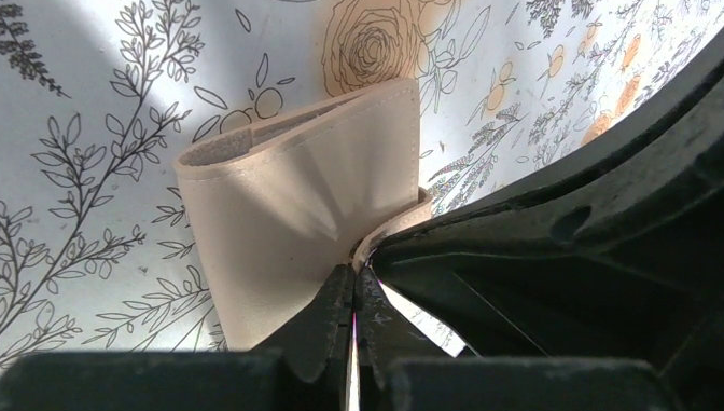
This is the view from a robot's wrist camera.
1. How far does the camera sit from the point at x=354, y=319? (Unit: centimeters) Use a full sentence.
From the viewpoint of this photo, the point at x=354, y=319 is 10.5 centimeters away.
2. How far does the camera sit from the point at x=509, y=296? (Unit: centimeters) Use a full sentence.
From the viewpoint of this photo, the point at x=509, y=296 is 11.1 centimeters away.
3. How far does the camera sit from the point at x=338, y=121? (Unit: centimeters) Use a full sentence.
From the viewpoint of this photo, the point at x=338, y=121 is 11.9 centimeters away.
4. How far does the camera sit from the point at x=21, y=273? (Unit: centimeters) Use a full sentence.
From the viewpoint of this photo, the point at x=21, y=273 is 9.6 centimeters away.
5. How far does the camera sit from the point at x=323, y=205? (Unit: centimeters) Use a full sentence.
From the viewpoint of this photo, the point at x=323, y=205 is 12.7 centimeters away.
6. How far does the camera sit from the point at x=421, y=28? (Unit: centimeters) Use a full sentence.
From the viewpoint of this photo, the point at x=421, y=28 is 14.7 centimeters away.
